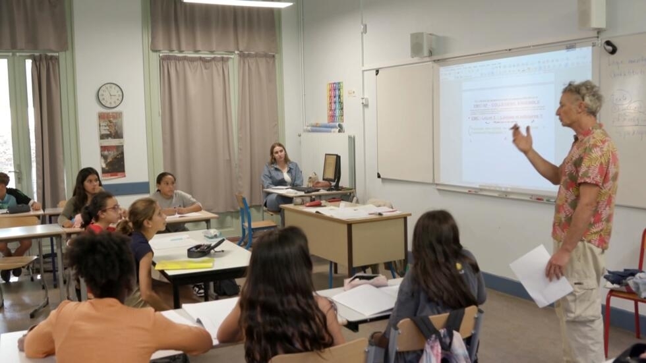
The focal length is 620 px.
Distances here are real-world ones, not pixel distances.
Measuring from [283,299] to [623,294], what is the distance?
2.61 m

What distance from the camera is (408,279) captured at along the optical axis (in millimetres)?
2531

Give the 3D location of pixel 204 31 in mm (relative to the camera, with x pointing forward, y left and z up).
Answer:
(7922, 1514, 1915)

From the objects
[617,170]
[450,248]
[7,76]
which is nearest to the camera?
[450,248]

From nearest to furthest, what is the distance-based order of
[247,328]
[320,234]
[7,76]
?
[247,328] < [320,234] < [7,76]

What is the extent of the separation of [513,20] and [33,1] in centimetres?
527

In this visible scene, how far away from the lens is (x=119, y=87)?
7.54 m

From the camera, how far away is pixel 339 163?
7227 millimetres

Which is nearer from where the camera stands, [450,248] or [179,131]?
[450,248]

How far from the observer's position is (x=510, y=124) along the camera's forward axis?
5.23 m

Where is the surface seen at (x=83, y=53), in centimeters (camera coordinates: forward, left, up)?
(733, 284, 152)

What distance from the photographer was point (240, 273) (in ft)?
12.1

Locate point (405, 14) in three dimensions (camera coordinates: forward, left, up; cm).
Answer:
(643, -85, 173)

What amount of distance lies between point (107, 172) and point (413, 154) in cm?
374

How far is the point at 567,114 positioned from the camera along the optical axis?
3.03 metres

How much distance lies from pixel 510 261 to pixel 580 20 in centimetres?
206

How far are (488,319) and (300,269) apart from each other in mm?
3061

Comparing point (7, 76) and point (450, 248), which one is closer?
point (450, 248)

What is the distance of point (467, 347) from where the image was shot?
8.49 ft

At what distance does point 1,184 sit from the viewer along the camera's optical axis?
21.2ft

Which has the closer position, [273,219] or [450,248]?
[450,248]

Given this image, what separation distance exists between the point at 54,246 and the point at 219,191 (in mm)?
2187

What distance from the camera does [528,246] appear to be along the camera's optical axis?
5.09m
